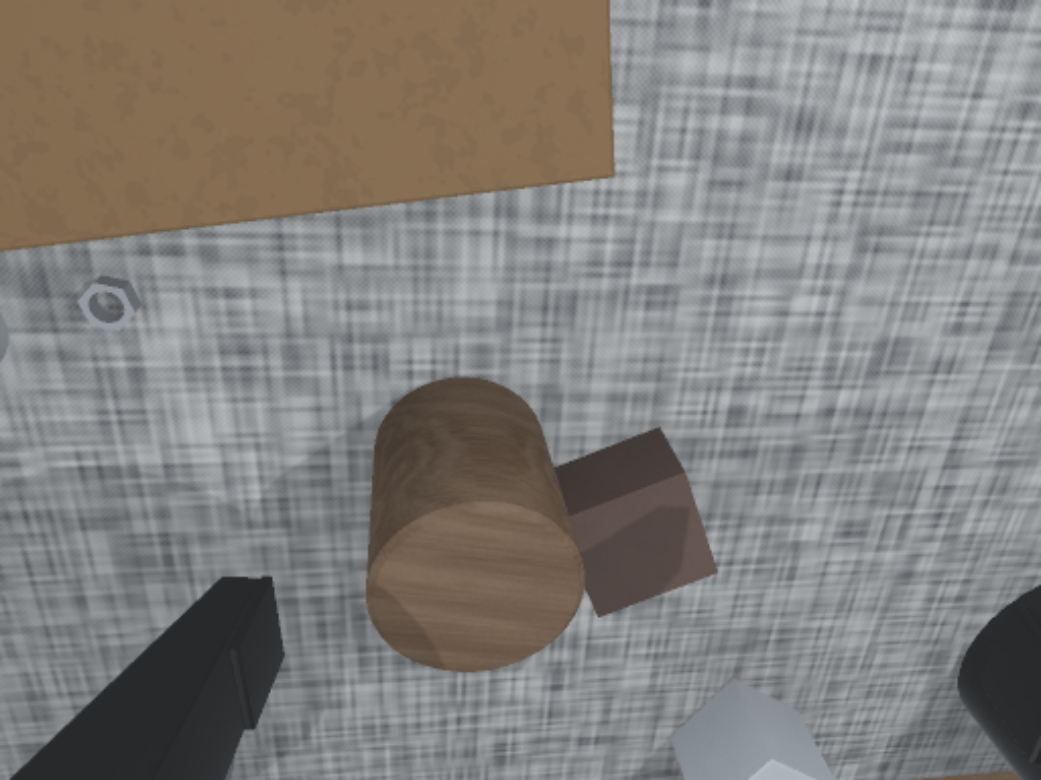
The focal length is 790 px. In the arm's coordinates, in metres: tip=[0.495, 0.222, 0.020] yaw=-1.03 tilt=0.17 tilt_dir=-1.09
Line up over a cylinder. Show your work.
Cylinder: at (468, 531)
Spot straight below the gripper: (548, 389)
Offset right in the image ≈ -0.022 m
Offset up in the image ≈ -0.001 m
Image right, in the arm's axes = (cos(yaw), sin(yaw)) = (cos(-1.03), sin(-1.03)) = (0.515, -0.857)
Image up, in the arm's axes = (-sin(yaw), cos(yaw)) = (0.857, 0.515)
Move = offset right × image right + offset up × image up = -0.022 × (0.515, -0.857) + (-0.001) × (0.857, 0.515) = (-0.012, 0.018) m
Goal = tip + move = (0.495, 0.222) + (-0.012, 0.018) = (0.483, 0.240) m
Length of the move = √((-0.012)² + 0.018²) = 0.022 m
Lined up before the move (within 0.02 m)? 0.022 ≥ 0.02, so no
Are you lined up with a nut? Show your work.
Nut: at (100, 313)
Spot straight below the gripper: (548, 389)
Offset right in the image ≈ -0.096 m
Offset up in the image ≈ 0.024 m
Image right, in the arm's axes = (cos(yaw), sin(yaw)) = (cos(-1.03), sin(-1.03)) = (0.515, -0.857)
Image up, in the arm's axes = (-sin(yaw), cos(yaw)) = (0.857, 0.515)
Move = offset right × image right + offset up × image up = -0.096 × (0.515, -0.857) + 0.024 × (0.857, 0.515) = (-0.029, 0.095) m
Goal = tip + move = (0.495, 0.222) + (-0.029, 0.095) = (0.466, 0.317) m
Length of the move = √((-0.029)² + 0.095²) = 0.099 m
Lined up (within 0.02 m)? 0.099 ≥ 0.02, so no
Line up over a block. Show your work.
Block: at (635, 523)
Spot straight below the gripper: (548, 389)
Offset right in the image ≈ 0.020 m
Offset up in the image ≈ -0.026 m
Image right, in the arm's axes = (cos(yaw), sin(yaw)) = (cos(-1.03), sin(-1.03)) = (0.515, -0.857)
Image up, in the arm's axes = (-sin(yaw), cos(yaw)) = (0.857, 0.515)
Move = offset right × image right + offset up × image up = 0.020 × (0.515, -0.857) + (-0.026) × (0.857, 0.515) = (-0.012, -0.031) m
Goal = tip + move = (0.495, 0.222) + (-0.012, -0.031) = (0.483, 0.191) m
Length of the move = √((-0.012)² + (-0.031)²) = 0.033 m
Lined up before the move (within 0.02 m)? 0.033 ≥ 0.02, so no
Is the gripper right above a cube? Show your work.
Cube: at (747, 740)
Spot straight below the gripper: (548, 389)
Offset right in the image ≈ 0.060 m
Offset up in the image ≈ -0.108 m
Image right, in the arm's axes = (cos(yaw), sin(yaw)) = (cos(-1.03), sin(-1.03)) = (0.515, -0.857)
Image up, in the arm's axes = (-sin(yaw), cos(yaw)) = (0.857, 0.515)
Move = offset right × image right + offset up × image up = 0.060 × (0.515, -0.857) + (-0.108) × (0.857, 0.515) = (-0.062, -0.107) m
Goal = tip + move = (0.495, 0.222) + (-0.062, -0.107) = (0.433, 0.115) m
Length of the move = √((-0.062)² + (-0.107)²) = 0.124 m
Lined up (within 0.02 m)? 0.124 ≥ 0.02, so no
